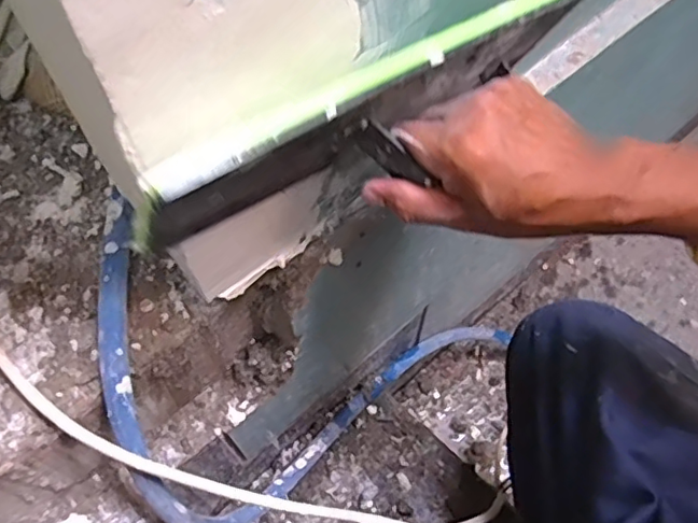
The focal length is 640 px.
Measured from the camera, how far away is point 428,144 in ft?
1.180

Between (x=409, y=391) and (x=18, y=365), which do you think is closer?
(x=18, y=365)

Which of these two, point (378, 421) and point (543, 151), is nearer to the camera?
point (543, 151)

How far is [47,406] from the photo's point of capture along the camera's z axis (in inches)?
17.46

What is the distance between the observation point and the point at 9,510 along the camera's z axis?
488 mm

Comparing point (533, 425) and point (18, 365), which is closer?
point (18, 365)

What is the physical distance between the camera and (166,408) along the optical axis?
1.854ft

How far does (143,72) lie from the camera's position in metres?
0.286

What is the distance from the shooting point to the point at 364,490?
74.6 centimetres

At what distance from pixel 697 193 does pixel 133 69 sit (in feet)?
0.963

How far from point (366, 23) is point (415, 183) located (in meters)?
0.095

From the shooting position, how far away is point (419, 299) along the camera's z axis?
0.737m

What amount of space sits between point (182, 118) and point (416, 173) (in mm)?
136

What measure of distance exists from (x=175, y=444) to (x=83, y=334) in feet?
0.521

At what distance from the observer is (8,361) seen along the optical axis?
447mm

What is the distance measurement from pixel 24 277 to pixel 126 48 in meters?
0.291

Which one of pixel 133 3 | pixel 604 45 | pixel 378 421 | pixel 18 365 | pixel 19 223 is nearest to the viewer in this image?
pixel 133 3

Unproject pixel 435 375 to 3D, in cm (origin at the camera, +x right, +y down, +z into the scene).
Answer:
(14.1, 18.5, 103.3)

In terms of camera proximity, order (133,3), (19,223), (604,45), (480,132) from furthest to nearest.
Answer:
(604,45)
(19,223)
(480,132)
(133,3)

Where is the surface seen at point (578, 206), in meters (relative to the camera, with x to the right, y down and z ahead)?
(0.129, -0.031, 0.359)

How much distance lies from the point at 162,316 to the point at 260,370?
0.127 metres

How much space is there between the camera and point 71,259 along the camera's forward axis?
0.496 m

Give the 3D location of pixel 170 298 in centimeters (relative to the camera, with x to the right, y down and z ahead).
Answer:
(-13.5, 2.8, 48.8)
